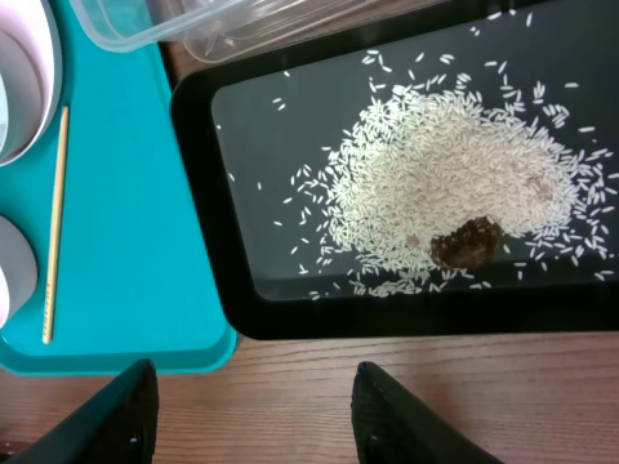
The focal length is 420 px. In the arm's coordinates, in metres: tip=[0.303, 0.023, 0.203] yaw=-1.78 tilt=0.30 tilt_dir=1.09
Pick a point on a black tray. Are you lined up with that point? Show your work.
Black tray: at (579, 304)
Where the gripper would land: (343, 181)
Gap right in the image: about 0.148 m
Gap up in the image: about -0.064 m
Image right, in the arm's axes = (cos(yaw), sin(yaw)) = (cos(-1.78), sin(-1.78)) = (-0.208, -0.978)
Image up, in the arm's axes = (-sin(yaw), cos(yaw)) = (0.978, -0.208)
Move = gap right * image right + gap up * image up = 0.148 * (-0.208, -0.978) + (-0.064) * (0.978, -0.208) = (-0.093, -0.131) m
Goal = tip + move = (0.303, 0.023) + (-0.093, -0.131) = (0.210, -0.108) m
Distance to move = sqrt((-0.093)^2 + (-0.131)^2) = 0.161 m
Lined up (within 0.02 m)? 0.161 >= 0.02, so no
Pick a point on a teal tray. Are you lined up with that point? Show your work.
Teal tray: at (137, 303)
Where the gripper would land: (343, 181)
Gap right in the image: about -0.173 m
Gap up in the image: about -0.125 m
Image right, in the arm's axes = (cos(yaw), sin(yaw)) = (cos(-1.78), sin(-1.78)) = (-0.208, -0.978)
Image up, in the arm's axes = (-sin(yaw), cos(yaw)) = (0.978, -0.208)
Move = gap right * image right + gap up * image up = -0.173 * (-0.208, -0.978) + (-0.125) * (0.978, -0.208) = (-0.086, 0.195) m
Goal = tip + move = (0.303, 0.023) + (-0.086, 0.195) = (0.217, 0.218) m
Distance to move = sqrt((-0.086)^2 + 0.195^2) = 0.213 m
Lined up (within 0.02 m)? 0.213 >= 0.02, so no
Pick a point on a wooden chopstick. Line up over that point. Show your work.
Wooden chopstick: at (66, 110)
Where the gripper would land: (343, 181)
Gap right in the image: about -0.218 m
Gap up in the image: about 0.042 m
Image right, in the arm's axes = (cos(yaw), sin(yaw)) = (cos(-1.78), sin(-1.78)) = (-0.208, -0.978)
Image up, in the arm's axes = (-sin(yaw), cos(yaw)) = (0.978, -0.208)
Move = gap right * image right + gap up * image up = -0.218 * (-0.208, -0.978) + 0.042 * (0.978, -0.208) = (0.086, 0.204) m
Goal = tip + move = (0.303, 0.023) + (0.086, 0.204) = (0.389, 0.227) m
Distance to move = sqrt(0.086^2 + 0.204^2) = 0.221 m
Lined up already (within 0.02 m)? 0.221 >= 0.02, so no
